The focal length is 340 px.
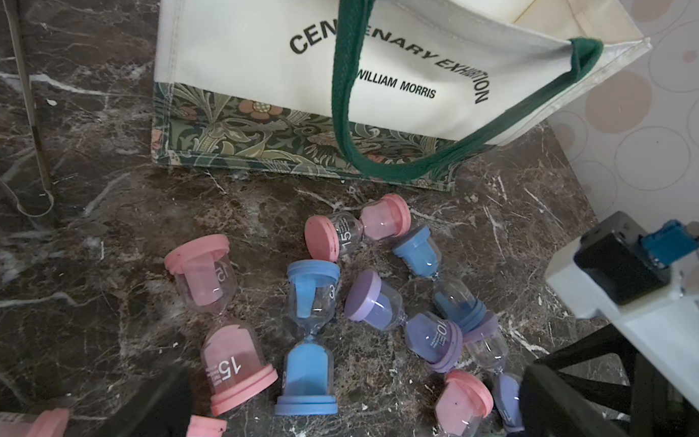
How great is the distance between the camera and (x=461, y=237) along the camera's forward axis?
0.420m

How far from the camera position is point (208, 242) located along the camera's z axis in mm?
236

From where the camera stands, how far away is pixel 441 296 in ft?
1.138

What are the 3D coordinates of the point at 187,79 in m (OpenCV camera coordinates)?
(-0.105, -0.085, 0.217)

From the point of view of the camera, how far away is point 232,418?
0.247 meters

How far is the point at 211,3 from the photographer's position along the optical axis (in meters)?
0.175

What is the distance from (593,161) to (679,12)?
0.253 metres

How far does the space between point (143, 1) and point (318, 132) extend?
223 mm

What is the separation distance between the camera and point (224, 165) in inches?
11.92

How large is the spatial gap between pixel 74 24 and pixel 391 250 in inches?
13.69

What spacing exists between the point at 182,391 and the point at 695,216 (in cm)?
75.4

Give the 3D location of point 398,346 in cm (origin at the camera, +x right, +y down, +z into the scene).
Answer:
(4.6, 11.1, 32.7)

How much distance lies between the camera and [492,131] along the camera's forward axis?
0.268m

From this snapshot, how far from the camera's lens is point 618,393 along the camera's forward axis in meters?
0.237

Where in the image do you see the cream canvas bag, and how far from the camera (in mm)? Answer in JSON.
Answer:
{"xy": [345, 21], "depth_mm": 158}

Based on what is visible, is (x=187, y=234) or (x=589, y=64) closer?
(x=589, y=64)

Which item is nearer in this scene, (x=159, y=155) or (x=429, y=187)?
(x=159, y=155)

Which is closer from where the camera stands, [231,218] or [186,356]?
[186,356]
